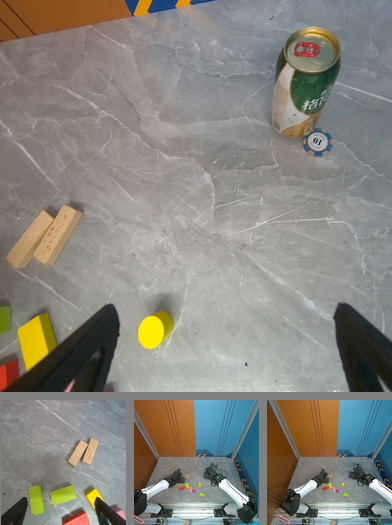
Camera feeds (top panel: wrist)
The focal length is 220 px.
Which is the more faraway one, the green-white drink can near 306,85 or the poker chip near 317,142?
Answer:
the poker chip
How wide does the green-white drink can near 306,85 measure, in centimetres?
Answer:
6.1 cm
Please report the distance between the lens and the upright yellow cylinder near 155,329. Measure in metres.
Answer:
0.242 m
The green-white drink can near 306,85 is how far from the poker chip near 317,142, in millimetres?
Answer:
107 mm
